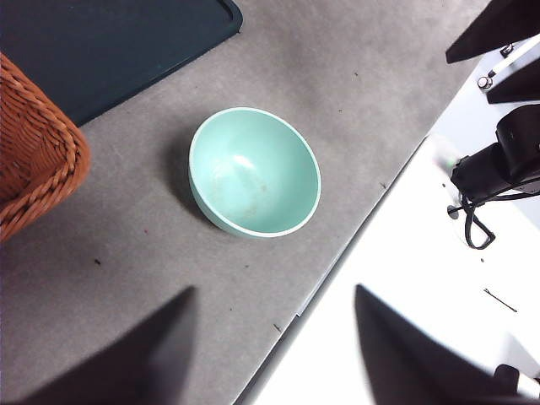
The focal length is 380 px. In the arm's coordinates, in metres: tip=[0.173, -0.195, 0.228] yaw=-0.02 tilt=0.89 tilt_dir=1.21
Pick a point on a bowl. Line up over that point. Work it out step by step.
Bowl: pixel (254, 168)
Spot straight below the gripper: (176, 355)
Offset right in the picture ≈ 0.053 m
Offset up in the picture ≈ 0.170 m
Picture right, in the arm's axes = (cos(yaw), sin(yaw)) = (cos(-0.02), sin(-0.02)) = (1.000, -0.020)
Picture up, in the arm's axes = (-sin(yaw), cos(yaw)) = (0.020, 1.000)
Move = offset right × picture right + offset up × picture up = 0.053 × (1.000, -0.020) + 0.170 × (0.020, 1.000) = (0.056, 0.169) m
Goal = tip + move = (0.173, -0.195) + (0.056, 0.169) = (0.229, -0.026) m
Length of the move = √(0.056² + 0.169²) = 0.178 m
Lined up already (within 0.02 m)? 0.178 ≥ 0.02, so no
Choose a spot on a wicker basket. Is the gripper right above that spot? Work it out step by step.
Wicker basket: pixel (44, 149)
Spot straight below the gripper: (176, 355)
Offset right in the picture ≈ -0.114 m
Offset up in the picture ≈ 0.126 m
Picture right, in the arm's axes = (cos(yaw), sin(yaw)) = (cos(-0.02), sin(-0.02)) = (1.000, -0.020)
Picture up, in the arm's axes = (-sin(yaw), cos(yaw)) = (0.020, 1.000)
Move = offset right × picture right + offset up × picture up = -0.114 × (1.000, -0.020) + 0.126 × (0.020, 1.000) = (-0.111, 0.128) m
Goal = tip + move = (0.173, -0.195) + (-0.111, 0.128) = (0.062, -0.067) m
Length of the move = √((-0.111)² + 0.128²) = 0.169 m
Lined up (within 0.02 m)? 0.169 ≥ 0.02, so no
